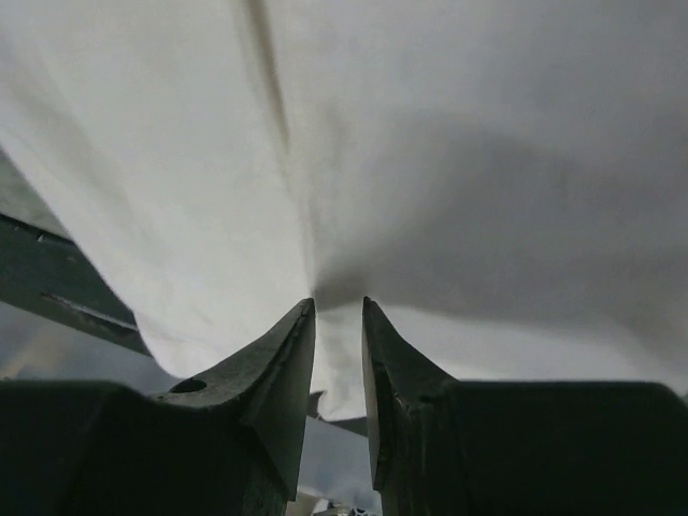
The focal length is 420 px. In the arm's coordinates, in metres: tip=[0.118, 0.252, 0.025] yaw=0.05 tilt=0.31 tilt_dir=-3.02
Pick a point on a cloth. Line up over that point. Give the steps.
Cloth: pixel (469, 163)
Where the gripper would land: (347, 284)
Error right in the image ≈ 0.031 m
Error up in the image ≈ 0.059 m
Image right, in the arm's axes = (cos(yaw), sin(yaw)) = (cos(0.05), sin(0.05)) = (0.999, 0.050)
Image up, in the arm's axes = (-sin(yaw), cos(yaw)) = (-0.050, 0.999)
Move = error right × image right + error up × image up = 0.031 × (0.999, 0.050) + 0.059 × (-0.050, 0.999) = (0.028, 0.060) m
Goal = tip + move = (0.118, 0.252) + (0.028, 0.060) = (0.146, 0.312) m
Distance to move = √(0.028² + 0.060²) = 0.066 m
Lined up to begin with (within 0.02 m)? 0.066 ≥ 0.02, so no
